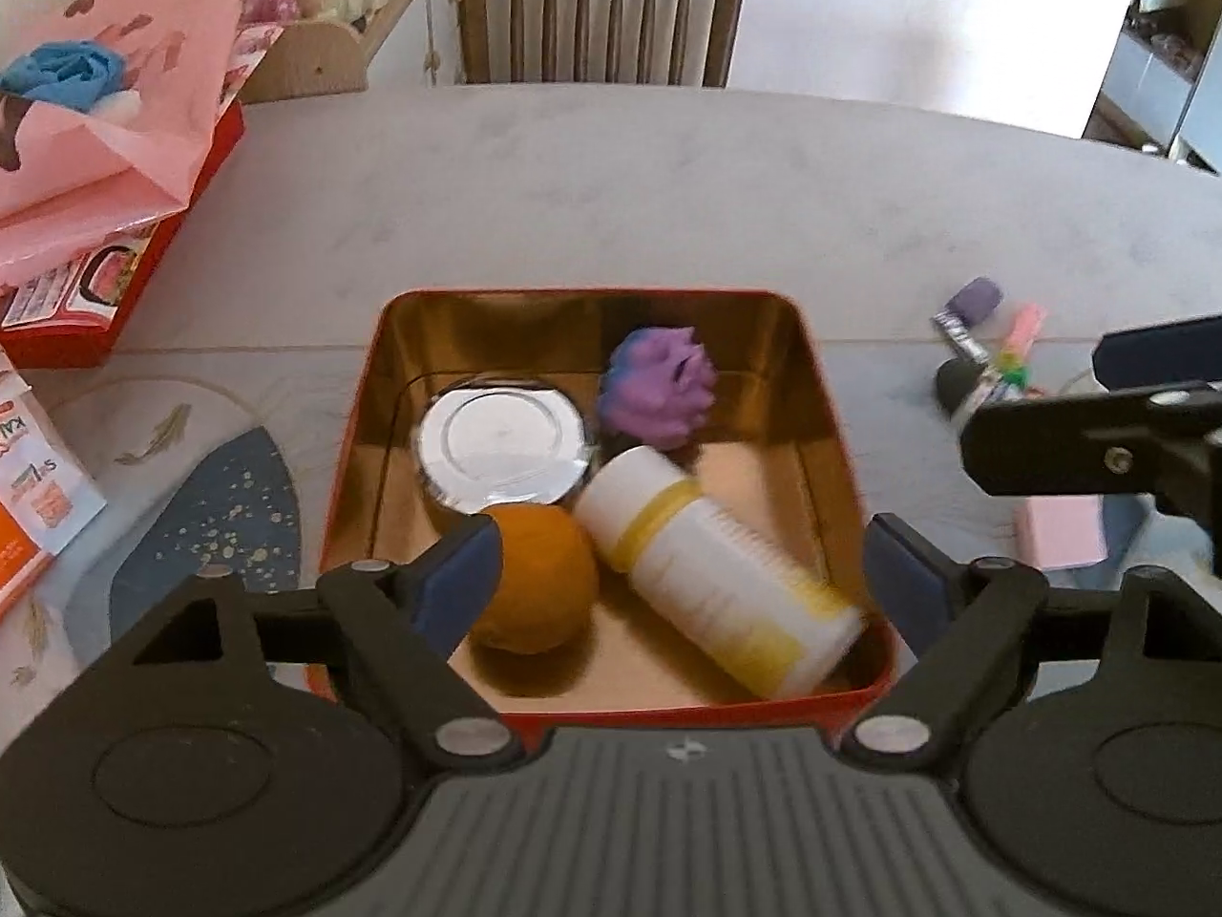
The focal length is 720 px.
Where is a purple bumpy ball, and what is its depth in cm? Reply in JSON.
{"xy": [659, 381], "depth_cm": 28.4}
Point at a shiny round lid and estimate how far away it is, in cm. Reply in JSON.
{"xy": [500, 445], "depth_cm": 28.0}
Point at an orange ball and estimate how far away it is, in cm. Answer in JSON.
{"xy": [534, 582], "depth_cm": 21.6}
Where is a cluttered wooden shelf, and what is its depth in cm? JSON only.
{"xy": [347, 32], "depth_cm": 52.5}
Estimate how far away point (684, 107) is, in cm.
56.4
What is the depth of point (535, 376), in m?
0.333
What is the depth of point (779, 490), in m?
0.313
